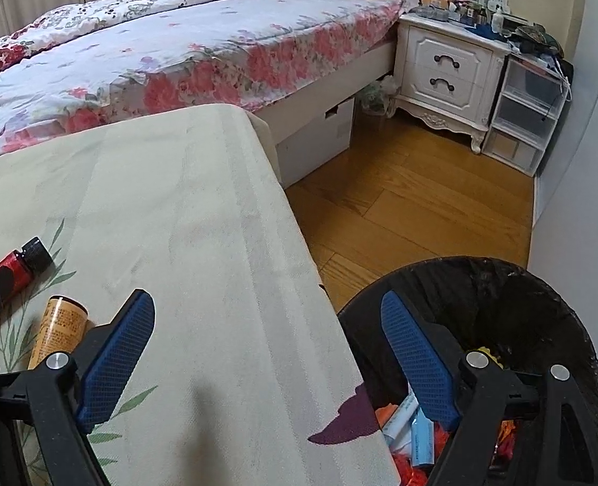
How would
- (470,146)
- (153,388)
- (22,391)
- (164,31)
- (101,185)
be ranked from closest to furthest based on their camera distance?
(22,391), (153,388), (101,185), (164,31), (470,146)

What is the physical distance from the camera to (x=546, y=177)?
1120 mm

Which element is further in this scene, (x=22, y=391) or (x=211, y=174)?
(x=211, y=174)

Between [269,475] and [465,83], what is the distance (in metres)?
1.547

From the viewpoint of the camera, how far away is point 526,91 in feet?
3.529

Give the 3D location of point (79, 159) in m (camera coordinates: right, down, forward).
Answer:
(-0.202, -0.073, 0.243)

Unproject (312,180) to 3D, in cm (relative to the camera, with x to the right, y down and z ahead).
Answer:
(5.2, -23.6, 120.8)

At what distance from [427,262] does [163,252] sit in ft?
0.704

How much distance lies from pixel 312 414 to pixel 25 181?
1.015ft

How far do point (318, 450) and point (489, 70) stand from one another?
4.978ft

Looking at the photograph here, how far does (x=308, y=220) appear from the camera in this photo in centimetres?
107.5

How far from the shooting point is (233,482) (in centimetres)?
10.4

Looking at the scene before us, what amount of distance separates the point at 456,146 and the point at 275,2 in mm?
1060

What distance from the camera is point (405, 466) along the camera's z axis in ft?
0.649

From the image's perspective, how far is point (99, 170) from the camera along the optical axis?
0.232 meters

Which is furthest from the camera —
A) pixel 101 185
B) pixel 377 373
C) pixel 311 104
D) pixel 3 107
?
pixel 311 104

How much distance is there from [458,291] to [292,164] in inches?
35.43

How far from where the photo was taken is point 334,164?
127.6 centimetres

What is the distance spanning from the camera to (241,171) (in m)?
0.231

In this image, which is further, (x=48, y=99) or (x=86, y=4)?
(x=86, y=4)

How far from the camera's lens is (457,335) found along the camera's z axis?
27.4 centimetres

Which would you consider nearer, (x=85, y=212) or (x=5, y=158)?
(x=85, y=212)

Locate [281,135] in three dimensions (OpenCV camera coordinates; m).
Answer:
(-0.048, -0.315, 0.917)
